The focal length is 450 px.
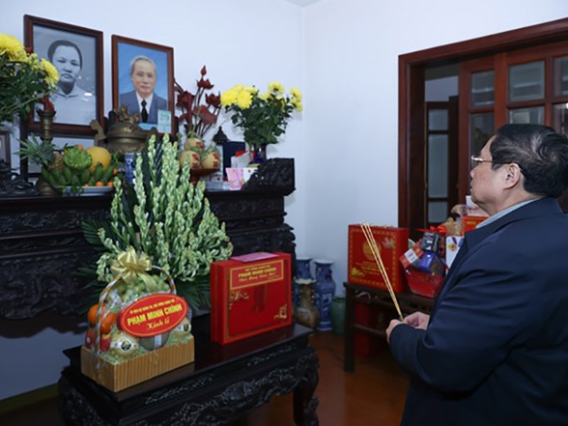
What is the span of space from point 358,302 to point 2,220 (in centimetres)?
223

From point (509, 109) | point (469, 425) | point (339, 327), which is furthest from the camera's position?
point (339, 327)

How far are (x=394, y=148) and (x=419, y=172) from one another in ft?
0.85

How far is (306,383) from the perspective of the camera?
2031 millimetres

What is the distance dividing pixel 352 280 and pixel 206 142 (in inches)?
56.6

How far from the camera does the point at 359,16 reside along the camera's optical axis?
3.50m

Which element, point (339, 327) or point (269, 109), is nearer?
point (269, 109)

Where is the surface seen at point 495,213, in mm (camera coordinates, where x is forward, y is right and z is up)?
(1264, 597, -3)

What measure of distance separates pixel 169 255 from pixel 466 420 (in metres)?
1.20

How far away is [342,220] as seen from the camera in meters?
3.74

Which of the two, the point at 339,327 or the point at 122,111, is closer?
the point at 122,111

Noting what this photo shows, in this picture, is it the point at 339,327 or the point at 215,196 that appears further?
the point at 339,327

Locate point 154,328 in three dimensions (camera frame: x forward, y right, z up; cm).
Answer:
(151, -43, -38)

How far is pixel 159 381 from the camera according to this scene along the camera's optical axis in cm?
153

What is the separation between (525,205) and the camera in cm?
117

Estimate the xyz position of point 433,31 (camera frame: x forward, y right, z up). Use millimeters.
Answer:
(3066, 1021, 1242)

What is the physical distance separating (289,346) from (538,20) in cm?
232

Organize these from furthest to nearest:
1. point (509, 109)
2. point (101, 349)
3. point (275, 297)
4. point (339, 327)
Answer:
1. point (339, 327)
2. point (509, 109)
3. point (275, 297)
4. point (101, 349)

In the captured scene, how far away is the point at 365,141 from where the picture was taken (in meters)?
3.52

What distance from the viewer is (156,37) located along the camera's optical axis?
9.74 feet

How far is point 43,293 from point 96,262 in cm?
23

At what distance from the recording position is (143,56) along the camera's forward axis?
2.82 meters

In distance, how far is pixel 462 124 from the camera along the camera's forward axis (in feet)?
10.3
